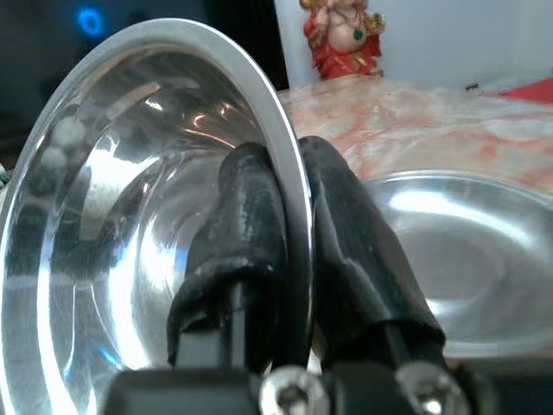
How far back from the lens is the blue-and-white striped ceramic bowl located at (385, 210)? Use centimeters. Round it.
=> no blue-and-white striped ceramic bowl in this image
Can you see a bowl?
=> yes
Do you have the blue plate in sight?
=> no
